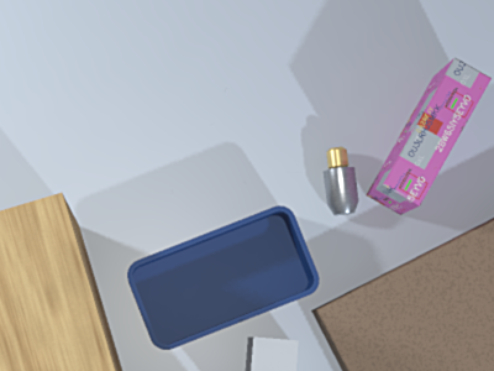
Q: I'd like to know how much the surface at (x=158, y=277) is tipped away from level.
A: 0 deg
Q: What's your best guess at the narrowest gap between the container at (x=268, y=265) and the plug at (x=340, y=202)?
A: 2.5 centimetres
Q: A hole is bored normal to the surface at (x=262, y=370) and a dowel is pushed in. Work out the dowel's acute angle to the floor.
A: 90 deg
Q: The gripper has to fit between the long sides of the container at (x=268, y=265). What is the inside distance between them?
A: 5.2 centimetres
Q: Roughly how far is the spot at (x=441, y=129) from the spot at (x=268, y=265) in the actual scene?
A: 13.7 centimetres
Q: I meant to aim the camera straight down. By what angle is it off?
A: 9 deg
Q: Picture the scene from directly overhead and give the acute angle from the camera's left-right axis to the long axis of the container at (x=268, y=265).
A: 22 deg
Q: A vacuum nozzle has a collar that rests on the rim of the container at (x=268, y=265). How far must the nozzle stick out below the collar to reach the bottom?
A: 2.7 centimetres
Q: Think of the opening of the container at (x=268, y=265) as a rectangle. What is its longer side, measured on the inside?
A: 10.5 centimetres
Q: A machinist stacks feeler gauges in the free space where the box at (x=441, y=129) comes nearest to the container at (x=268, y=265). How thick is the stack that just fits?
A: 5.2 centimetres
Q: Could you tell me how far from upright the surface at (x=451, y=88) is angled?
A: 90 deg
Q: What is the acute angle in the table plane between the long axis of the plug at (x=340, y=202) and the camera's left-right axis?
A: 83 deg
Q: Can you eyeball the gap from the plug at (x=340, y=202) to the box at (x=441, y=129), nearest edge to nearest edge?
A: 0.7 centimetres
